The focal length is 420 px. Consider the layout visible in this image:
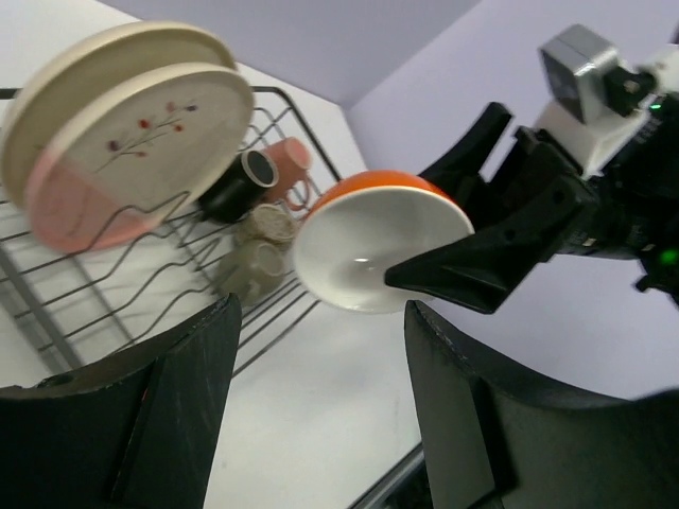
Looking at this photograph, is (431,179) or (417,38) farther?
(417,38)

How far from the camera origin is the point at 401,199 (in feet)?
0.793

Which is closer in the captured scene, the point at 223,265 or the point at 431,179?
the point at 431,179

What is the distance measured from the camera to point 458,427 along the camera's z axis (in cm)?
8.4

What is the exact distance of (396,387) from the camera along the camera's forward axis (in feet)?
2.168

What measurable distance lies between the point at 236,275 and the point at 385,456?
0.337m

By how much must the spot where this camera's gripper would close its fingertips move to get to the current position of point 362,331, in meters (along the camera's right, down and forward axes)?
(0.044, 0.100, 0.507)

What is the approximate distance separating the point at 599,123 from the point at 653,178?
68 mm

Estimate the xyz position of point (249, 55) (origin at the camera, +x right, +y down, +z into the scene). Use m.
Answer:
(-0.154, -0.352, 0.721)

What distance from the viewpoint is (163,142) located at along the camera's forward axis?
0.332 metres

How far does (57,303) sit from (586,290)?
77.0cm

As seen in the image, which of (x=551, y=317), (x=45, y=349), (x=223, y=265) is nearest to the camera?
(x=45, y=349)

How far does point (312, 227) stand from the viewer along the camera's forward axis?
25.3cm

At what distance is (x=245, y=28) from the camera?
0.661 meters

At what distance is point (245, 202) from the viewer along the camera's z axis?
47.7cm

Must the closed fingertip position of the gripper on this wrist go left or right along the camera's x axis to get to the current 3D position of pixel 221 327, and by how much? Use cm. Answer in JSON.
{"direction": "left", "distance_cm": 3.0}

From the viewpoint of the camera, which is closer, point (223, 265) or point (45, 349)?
point (45, 349)

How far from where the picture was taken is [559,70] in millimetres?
224

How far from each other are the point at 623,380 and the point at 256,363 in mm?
625

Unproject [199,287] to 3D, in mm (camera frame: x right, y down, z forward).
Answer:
(-153, 34, 461)

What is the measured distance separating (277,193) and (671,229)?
16.24 inches

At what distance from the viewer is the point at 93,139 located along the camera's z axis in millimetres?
270

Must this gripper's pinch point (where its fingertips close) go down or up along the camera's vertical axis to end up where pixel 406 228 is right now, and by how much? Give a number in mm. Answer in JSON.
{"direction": "up", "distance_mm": 36}

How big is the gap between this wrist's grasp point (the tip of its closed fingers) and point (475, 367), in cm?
7.3

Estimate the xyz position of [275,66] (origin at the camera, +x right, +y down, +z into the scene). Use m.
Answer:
(-0.116, -0.355, 0.769)

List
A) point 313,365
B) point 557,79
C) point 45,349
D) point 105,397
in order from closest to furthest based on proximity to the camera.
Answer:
point 105,397 < point 557,79 < point 45,349 < point 313,365

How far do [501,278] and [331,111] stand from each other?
2.431 ft
